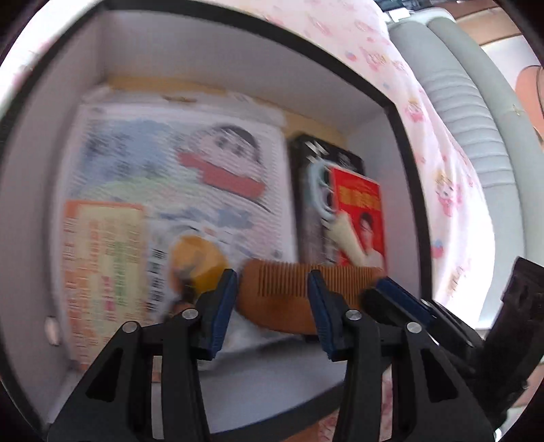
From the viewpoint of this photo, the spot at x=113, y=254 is 10.7cm away.
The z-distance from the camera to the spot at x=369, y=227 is 19.9cm.
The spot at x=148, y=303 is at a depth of 11.4cm.
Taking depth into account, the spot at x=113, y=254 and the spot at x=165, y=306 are 4.8cm apart.
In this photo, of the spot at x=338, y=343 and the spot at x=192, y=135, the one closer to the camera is the spot at x=338, y=343.
